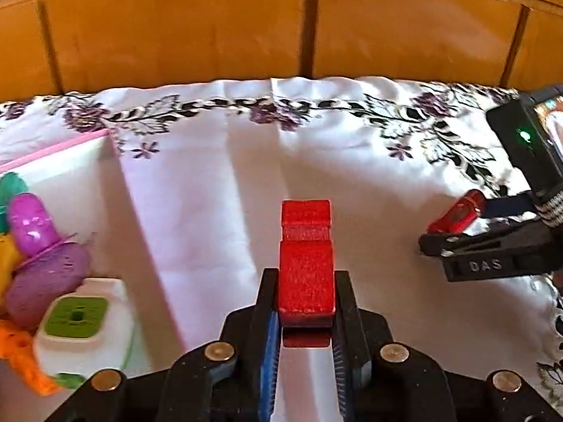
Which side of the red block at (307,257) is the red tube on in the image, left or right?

Right.

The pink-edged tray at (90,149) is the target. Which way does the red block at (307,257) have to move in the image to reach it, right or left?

Left.

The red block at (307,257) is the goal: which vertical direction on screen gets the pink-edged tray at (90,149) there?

Down.

